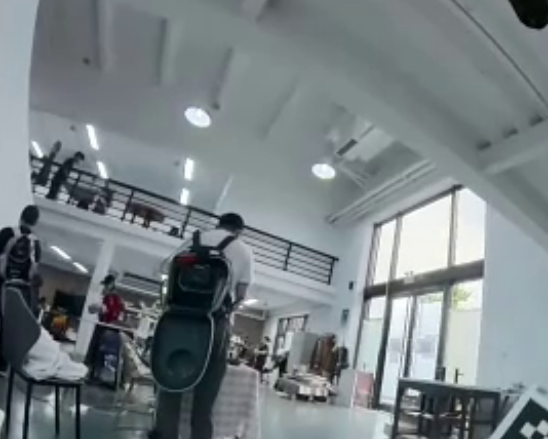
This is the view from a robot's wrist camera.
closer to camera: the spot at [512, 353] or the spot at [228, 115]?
The spot at [512, 353] is closer.
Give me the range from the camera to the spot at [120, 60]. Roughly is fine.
22 feet, roughly.
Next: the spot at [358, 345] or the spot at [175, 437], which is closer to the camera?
It's the spot at [175, 437].
